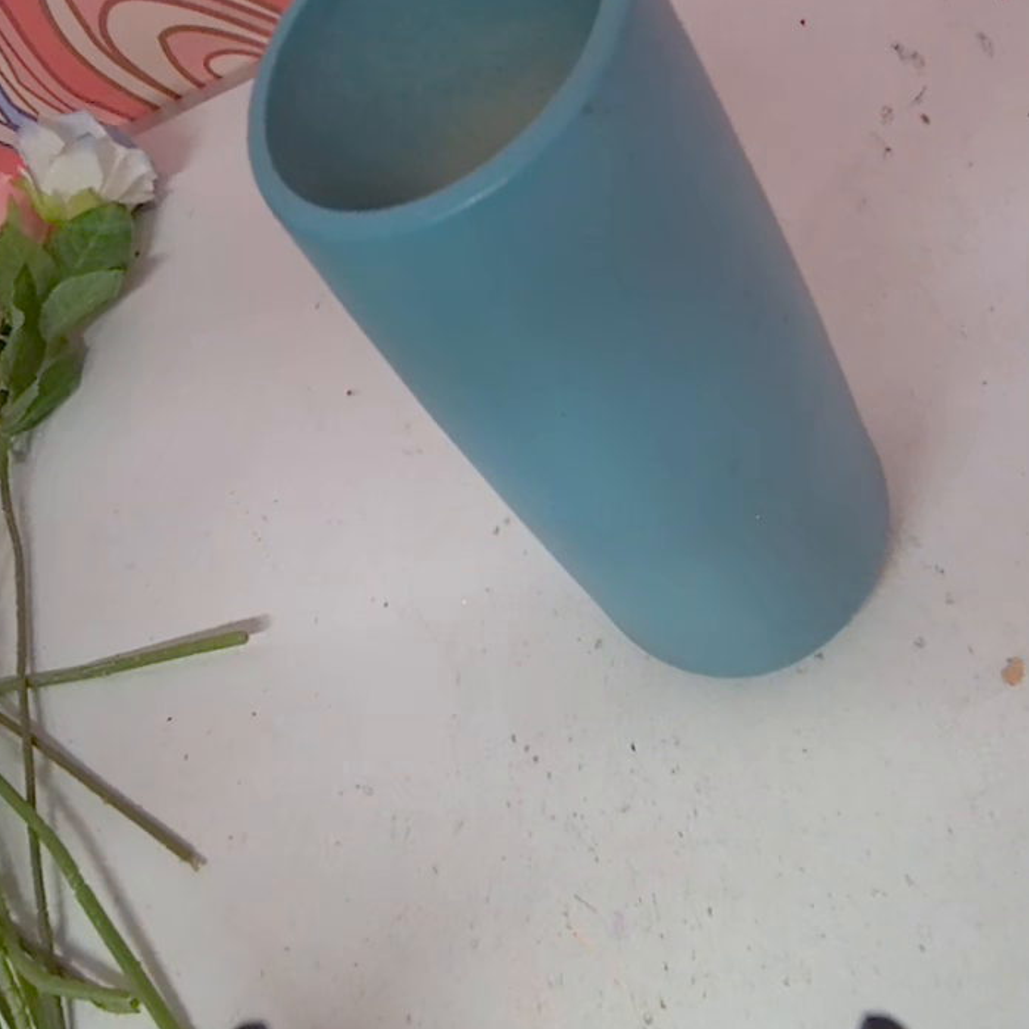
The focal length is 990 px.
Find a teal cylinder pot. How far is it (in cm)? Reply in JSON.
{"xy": [499, 161], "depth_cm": 14.5}
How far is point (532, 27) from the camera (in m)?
0.18
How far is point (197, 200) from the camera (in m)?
0.55
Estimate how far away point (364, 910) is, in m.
0.36
